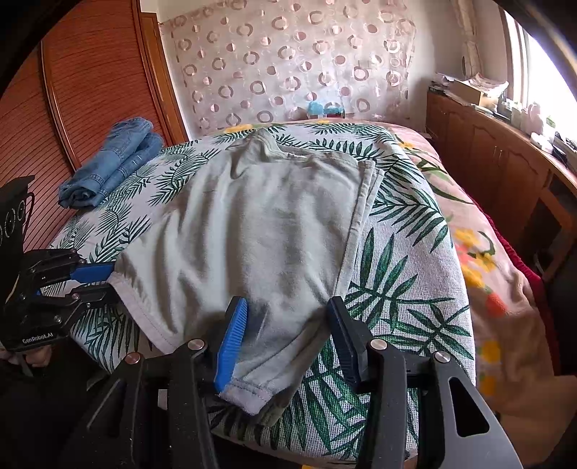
pixel (341, 58) further from lens than the palm-leaf bedspread near (404, 274)
Answer yes or no.
yes

pixel (284, 380) further from lens than pixel (452, 112)
Answer yes or no.
no

pixel (298, 109) further from lens than pixel (254, 340)
Answer yes or no.
yes

Range to pixel (453, 316)? No need to be exact. Answer in a sentence.
The distance from the camera to pixel (453, 316) is 11 centimeters.

